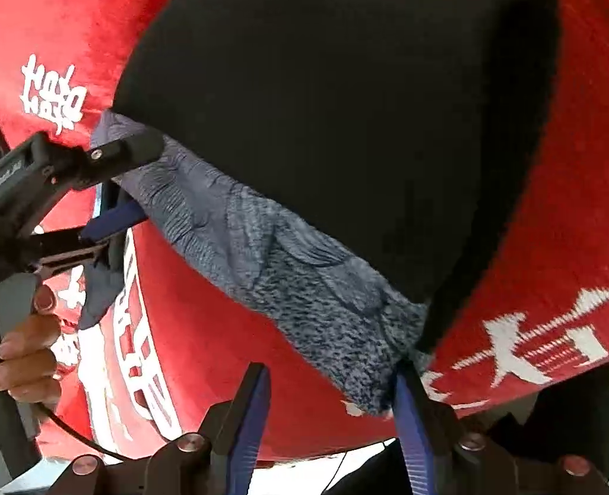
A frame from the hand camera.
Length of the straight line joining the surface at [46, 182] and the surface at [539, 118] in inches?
7.3 in.

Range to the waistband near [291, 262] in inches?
5.2 in.

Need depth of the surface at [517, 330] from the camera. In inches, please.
4.2 in.

